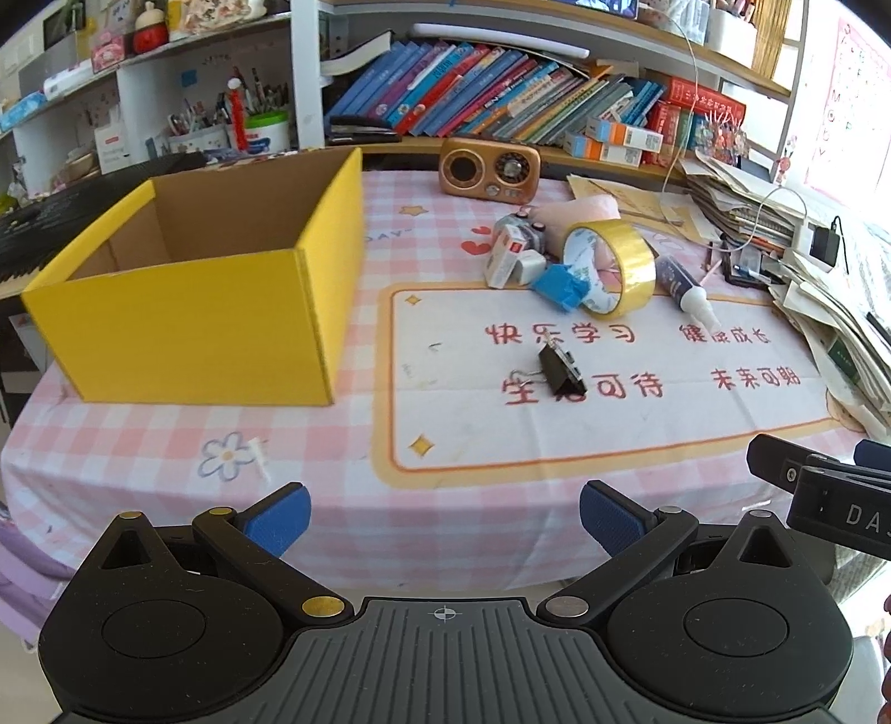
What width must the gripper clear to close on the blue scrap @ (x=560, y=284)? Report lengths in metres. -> approx. 0.032 metres
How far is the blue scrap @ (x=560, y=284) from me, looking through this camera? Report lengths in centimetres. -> approx. 35.4 centimetres
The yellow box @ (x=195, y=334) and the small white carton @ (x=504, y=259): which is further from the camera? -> the small white carton
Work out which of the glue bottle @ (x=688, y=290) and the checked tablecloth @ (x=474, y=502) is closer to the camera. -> the checked tablecloth
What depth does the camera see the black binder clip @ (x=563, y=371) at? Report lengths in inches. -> approx. 11.5 inches
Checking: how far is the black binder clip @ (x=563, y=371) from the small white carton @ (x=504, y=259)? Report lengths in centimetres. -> approx. 12.8 centimetres
